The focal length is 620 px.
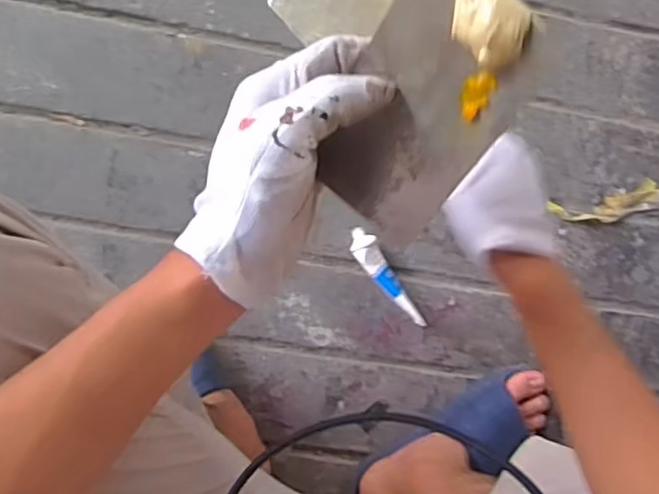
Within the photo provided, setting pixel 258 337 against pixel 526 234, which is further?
pixel 258 337

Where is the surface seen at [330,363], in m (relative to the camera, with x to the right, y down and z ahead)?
(0.002, 0.142, 0.777)

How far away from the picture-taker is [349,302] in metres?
0.77

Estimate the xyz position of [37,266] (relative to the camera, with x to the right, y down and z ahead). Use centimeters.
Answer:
(-17.6, 1.1, 38.5)

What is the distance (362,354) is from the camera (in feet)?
2.54

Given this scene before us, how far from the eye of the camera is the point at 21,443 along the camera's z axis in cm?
31.9

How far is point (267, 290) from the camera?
0.31 metres

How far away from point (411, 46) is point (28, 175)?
1.971 feet

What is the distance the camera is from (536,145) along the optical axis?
785mm

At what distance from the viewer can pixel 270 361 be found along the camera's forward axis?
0.77 metres

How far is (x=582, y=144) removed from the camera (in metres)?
0.79

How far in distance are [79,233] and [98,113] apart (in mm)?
146

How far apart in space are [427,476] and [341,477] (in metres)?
0.14

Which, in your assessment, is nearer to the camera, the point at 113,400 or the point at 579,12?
the point at 113,400

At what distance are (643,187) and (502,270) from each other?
1.568 ft

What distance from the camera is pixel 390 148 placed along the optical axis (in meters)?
0.31

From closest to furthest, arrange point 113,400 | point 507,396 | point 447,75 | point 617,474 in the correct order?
point 447,75 → point 113,400 → point 617,474 → point 507,396

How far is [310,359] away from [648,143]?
20.62 inches

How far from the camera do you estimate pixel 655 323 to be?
81.2 cm

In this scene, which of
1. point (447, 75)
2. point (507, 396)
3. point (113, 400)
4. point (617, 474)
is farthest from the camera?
point (507, 396)

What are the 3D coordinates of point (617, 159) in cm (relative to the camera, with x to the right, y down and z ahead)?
(37.8, -11.5, 79.4)

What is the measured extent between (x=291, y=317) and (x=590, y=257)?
0.39 m

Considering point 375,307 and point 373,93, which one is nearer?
point 373,93
